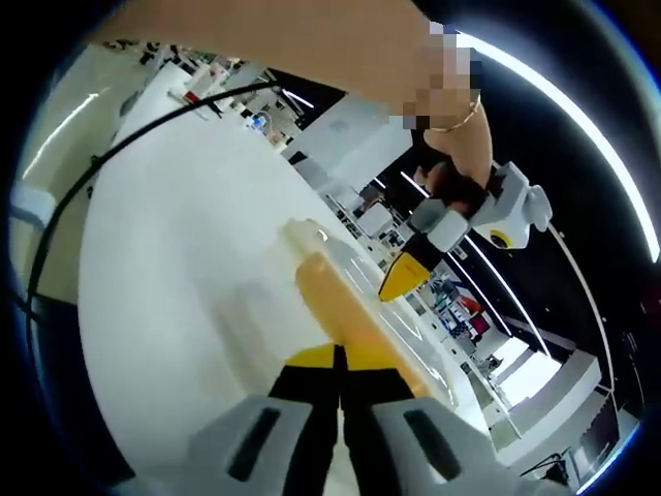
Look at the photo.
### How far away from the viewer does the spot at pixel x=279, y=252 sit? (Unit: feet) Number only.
1.0

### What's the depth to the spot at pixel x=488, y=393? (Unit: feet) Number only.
6.4

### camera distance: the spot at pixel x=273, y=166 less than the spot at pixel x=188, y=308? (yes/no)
no

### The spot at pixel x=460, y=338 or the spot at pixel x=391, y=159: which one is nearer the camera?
spot at pixel x=460, y=338

